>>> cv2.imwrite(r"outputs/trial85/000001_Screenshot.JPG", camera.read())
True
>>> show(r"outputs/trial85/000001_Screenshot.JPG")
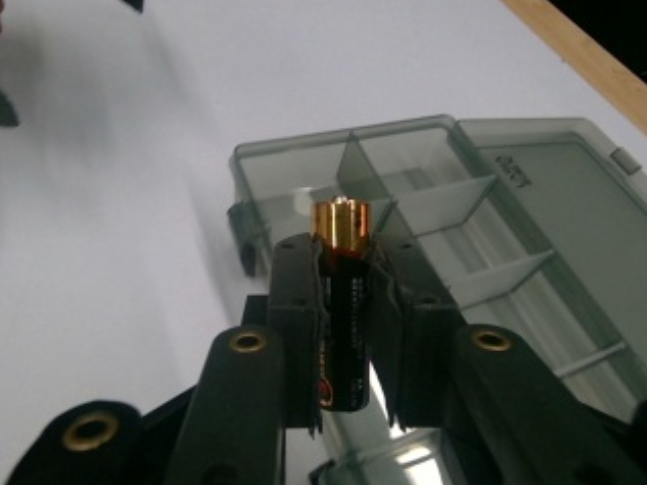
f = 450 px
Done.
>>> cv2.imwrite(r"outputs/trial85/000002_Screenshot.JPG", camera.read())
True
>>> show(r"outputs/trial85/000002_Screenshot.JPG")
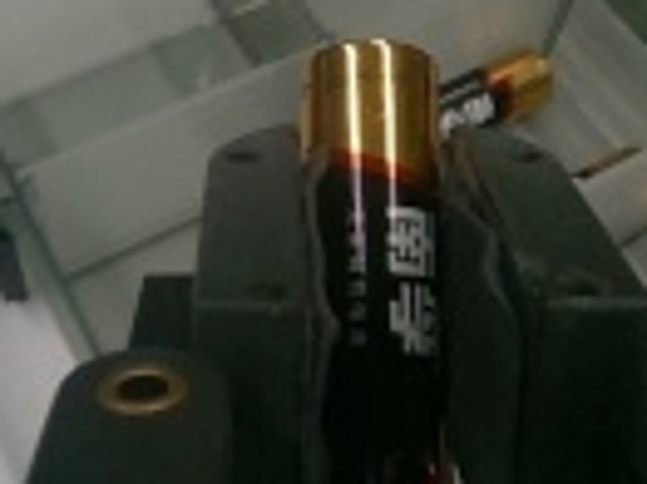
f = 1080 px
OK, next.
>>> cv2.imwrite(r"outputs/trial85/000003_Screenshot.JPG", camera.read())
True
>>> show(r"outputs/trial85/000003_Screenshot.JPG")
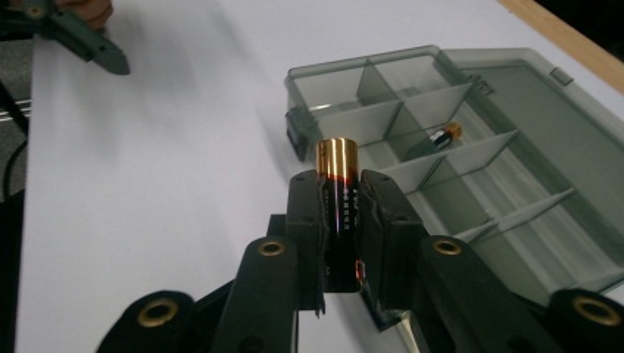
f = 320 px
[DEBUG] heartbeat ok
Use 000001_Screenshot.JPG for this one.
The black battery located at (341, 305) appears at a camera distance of 96 millimeters.
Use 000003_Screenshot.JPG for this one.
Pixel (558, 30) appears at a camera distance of 415 millimeters.
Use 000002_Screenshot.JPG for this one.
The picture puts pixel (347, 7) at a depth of 259 millimeters.
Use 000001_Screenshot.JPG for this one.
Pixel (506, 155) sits 287 millimeters from the camera.
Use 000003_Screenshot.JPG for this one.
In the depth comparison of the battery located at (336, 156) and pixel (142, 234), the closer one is the battery located at (336, 156).
